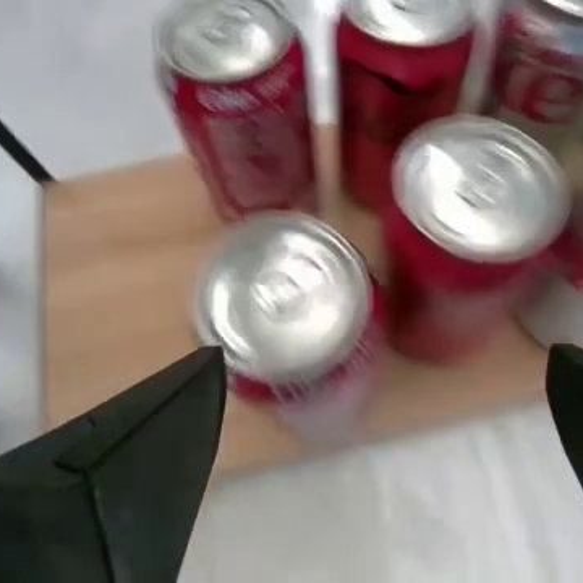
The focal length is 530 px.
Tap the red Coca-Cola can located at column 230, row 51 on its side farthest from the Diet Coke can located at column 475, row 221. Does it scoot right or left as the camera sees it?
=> right
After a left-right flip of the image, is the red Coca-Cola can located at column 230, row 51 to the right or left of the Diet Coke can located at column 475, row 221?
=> right
